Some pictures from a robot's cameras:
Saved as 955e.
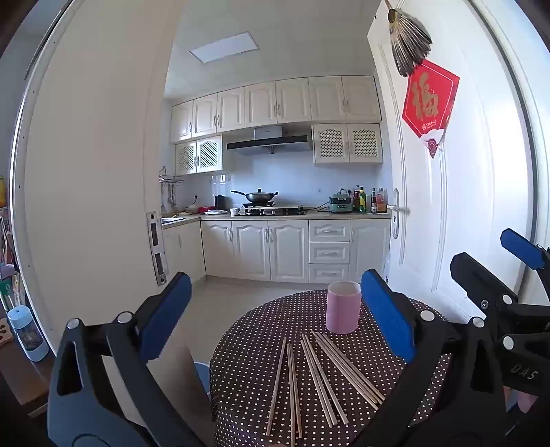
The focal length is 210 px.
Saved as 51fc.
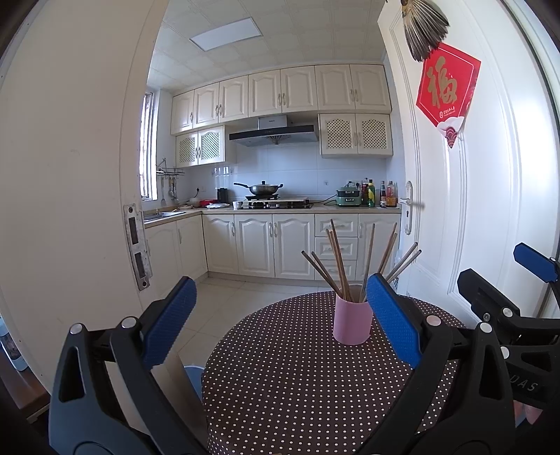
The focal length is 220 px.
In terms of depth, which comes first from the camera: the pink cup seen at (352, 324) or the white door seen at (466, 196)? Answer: The pink cup.
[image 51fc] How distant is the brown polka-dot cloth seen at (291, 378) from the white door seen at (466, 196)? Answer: Approximately 25.3 inches.
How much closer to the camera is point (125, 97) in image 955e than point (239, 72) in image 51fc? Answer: 67.1 inches.
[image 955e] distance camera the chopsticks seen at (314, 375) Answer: Approximately 11.3 inches.
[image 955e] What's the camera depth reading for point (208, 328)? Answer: Approximately 54.0 inches.
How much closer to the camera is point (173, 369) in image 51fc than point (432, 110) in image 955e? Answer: 7.9 inches.
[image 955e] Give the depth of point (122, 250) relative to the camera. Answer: Approximately 10.3 inches.
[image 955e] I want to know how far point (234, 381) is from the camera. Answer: Approximately 11.0 inches.
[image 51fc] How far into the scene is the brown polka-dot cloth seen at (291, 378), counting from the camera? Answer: Approximately 11.2 inches.
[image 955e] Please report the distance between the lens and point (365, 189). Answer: Approximately 88.6 inches.
